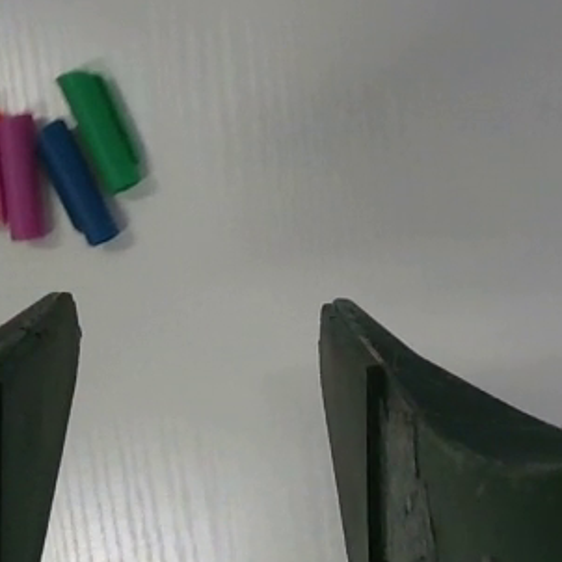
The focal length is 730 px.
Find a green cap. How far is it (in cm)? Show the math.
Location: (110, 151)
Opposite edges: (78, 70), (126, 189)
Apparent size = √((126 − 78)² + (189 − 70)²) = 128 px
Real size ≈ 4.2 cm
Distance = focal length × real size ÷ apparent size = 730 × 4.2 ÷ 128 = 24.0 cm
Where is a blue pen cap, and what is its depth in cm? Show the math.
Location: (69, 172)
Opposite edges: (46, 125), (102, 242)
Apparent size = √((102 − 46)² + (242 − 125)²) = 130 px
Real size ≈ 4.2 cm
Distance = focal length × real size ÷ apparent size = 730 × 4.2 ÷ 130 = 23.6 cm
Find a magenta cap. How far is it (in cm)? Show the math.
Location: (12, 138)
Opposite edges: (10, 115), (24, 239)
Apparent size = √((24 − 10)² + (239 − 115)²) = 125 px
Real size ≈ 4.0 cm
Distance = focal length × real size ÷ apparent size = 730 × 4.0 ÷ 125 = 23.4 cm
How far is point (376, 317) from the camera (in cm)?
22.5
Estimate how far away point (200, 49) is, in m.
0.24
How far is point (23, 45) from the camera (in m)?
0.25
